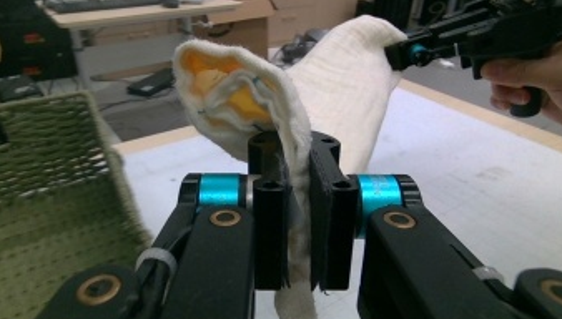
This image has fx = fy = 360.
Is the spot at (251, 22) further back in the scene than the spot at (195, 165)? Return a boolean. True
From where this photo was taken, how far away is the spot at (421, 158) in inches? 20.7 in
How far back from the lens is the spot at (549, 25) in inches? 11.0 in
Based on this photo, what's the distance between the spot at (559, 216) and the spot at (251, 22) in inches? 94.8 in
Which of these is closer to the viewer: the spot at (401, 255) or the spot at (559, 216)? The spot at (401, 255)
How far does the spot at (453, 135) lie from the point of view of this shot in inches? 23.3 in
